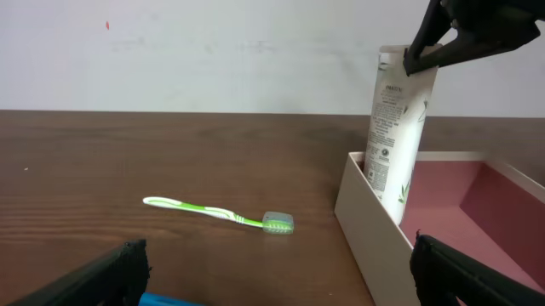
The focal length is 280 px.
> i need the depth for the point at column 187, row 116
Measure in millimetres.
Roughly 582 millimetres from the viewpoint.
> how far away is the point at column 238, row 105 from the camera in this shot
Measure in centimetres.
About 60.8 centimetres from the camera.
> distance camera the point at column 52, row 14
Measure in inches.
18.7 inches.
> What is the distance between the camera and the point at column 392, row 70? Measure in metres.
Depth: 0.254 metres.
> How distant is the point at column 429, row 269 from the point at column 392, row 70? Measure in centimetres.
Looks like 21.7 centimetres.
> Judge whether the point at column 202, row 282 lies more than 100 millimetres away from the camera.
yes
